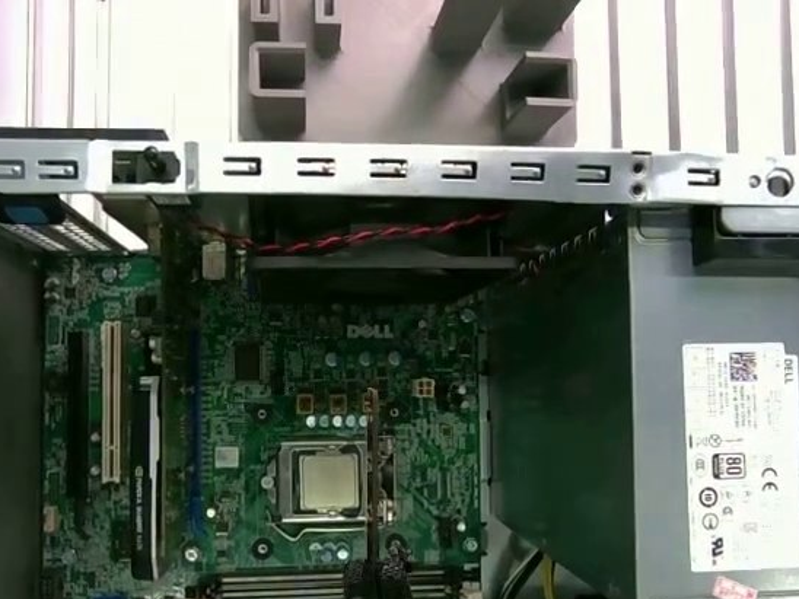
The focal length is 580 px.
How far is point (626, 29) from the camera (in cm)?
36.7
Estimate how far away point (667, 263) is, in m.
0.199
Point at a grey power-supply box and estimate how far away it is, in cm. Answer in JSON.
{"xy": [651, 423], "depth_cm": 19.6}
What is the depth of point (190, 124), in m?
0.342
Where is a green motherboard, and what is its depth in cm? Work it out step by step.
Location: (206, 421)
Opposite edges: (45, 467), (480, 471)
Span in the image = sqrt((480 - 45)^2 + (471 - 467)^2) = 435 px
Real span ≈ 24.4 cm
Distance from the camera = focal length * real span / span in the image = 580 * 24.4 / 435 = 32.5 cm
